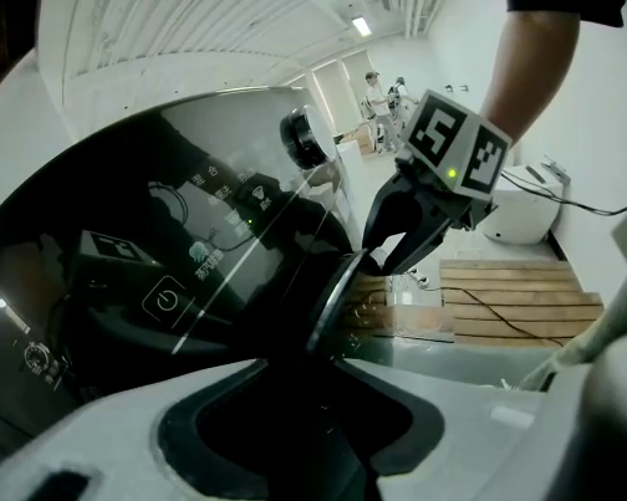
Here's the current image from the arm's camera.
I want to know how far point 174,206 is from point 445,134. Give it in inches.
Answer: 7.5 inches
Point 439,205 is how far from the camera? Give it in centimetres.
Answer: 16.9 centimetres
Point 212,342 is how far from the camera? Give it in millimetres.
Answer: 79 millimetres
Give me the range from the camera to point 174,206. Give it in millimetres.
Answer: 73 millimetres
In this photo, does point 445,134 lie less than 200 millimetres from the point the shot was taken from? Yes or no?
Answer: yes
